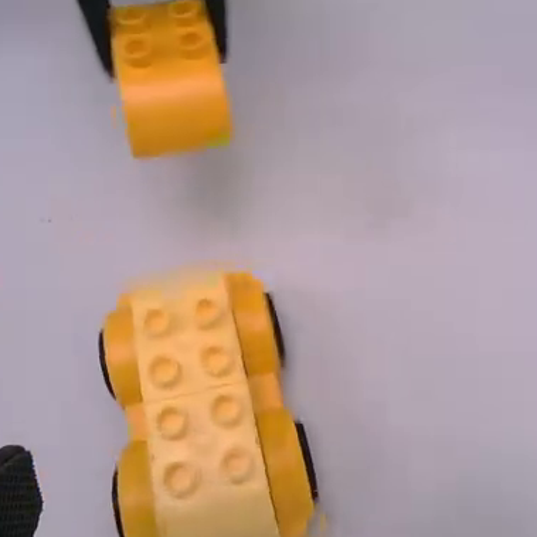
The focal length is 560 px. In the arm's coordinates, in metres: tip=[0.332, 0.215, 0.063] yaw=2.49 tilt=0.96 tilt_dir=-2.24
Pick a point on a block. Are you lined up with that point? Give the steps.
Block: pixel (170, 80)
Where the gripper would land if it went straight down: (296, 517)
Offset right in the picture ≈ -0.039 m
Offset up in the picture ≈ 0.117 m
Picture right, in the arm's axes = (cos(yaw), sin(yaw)) = (cos(2.49), sin(2.49)) = (-0.795, 0.606)
Picture up, in the arm's axes = (-sin(yaw), cos(yaw)) = (-0.606, -0.795)
Move = offset right × picture right + offset up × picture up = -0.039 × (-0.795, 0.606) + 0.117 × (-0.606, -0.795) = (-0.040, -0.117) m
New position = tip + move = (0.332, 0.215) + (-0.040, -0.117) = (0.292, 0.098) m
Distance to move = √((-0.040)² + (-0.117)²) = 0.124 m
Lined up (within 0.02 m)? 0.124 ≥ 0.02, so no
